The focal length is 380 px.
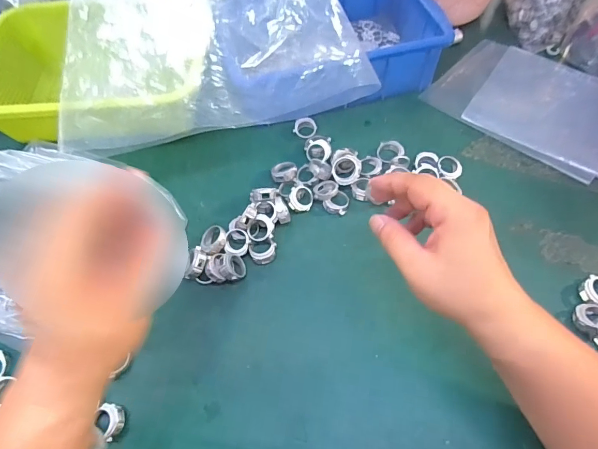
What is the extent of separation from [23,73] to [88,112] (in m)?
0.204

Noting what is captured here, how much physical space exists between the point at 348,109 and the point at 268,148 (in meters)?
0.108

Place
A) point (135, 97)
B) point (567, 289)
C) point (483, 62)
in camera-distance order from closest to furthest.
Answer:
1. point (567, 289)
2. point (135, 97)
3. point (483, 62)

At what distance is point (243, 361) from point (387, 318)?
125 mm

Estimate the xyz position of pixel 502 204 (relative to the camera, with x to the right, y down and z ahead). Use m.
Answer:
(0.197, -0.019, 0.374)

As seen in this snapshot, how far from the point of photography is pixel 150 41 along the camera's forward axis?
429mm

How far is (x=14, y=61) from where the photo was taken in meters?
0.473

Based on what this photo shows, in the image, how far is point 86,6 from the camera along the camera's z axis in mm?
462

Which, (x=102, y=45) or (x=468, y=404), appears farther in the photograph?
(x=102, y=45)

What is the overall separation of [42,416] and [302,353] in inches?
7.10

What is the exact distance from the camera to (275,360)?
1.037 feet

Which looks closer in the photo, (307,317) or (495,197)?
(307,317)

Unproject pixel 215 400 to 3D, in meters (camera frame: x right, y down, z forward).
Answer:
(-0.066, 0.139, 0.304)

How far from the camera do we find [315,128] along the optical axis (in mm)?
440

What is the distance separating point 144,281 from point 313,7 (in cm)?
37.1

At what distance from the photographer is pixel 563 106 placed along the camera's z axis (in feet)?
1.404

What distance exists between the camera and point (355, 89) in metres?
0.367

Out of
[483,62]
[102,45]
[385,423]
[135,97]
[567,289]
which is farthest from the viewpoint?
[483,62]

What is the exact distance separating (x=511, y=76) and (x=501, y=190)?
16.8cm

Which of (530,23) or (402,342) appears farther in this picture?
(530,23)

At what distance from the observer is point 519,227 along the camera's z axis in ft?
1.184

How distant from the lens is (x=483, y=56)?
478 millimetres

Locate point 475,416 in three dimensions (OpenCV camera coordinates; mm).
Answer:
(130, 142, 283)
